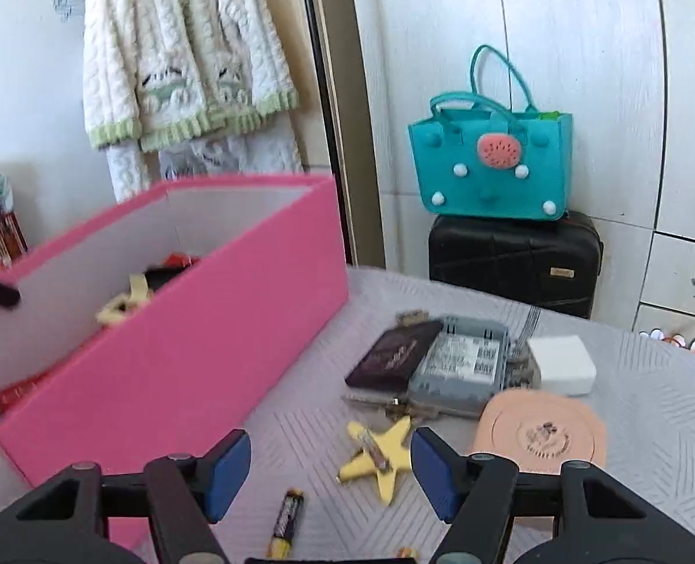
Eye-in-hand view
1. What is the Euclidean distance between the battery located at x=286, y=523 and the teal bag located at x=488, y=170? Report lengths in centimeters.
roughly 75.7 centimeters
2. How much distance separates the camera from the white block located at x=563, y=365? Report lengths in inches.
Approximately 9.8 inches.
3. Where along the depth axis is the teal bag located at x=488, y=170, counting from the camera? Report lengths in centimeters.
Looks like 79.6 centimeters.
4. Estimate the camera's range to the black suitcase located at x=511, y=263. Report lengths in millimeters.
It's roughly 811 millimeters from the lens.
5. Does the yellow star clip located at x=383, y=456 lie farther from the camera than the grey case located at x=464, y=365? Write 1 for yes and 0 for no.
0
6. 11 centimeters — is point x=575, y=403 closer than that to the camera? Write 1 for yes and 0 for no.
0
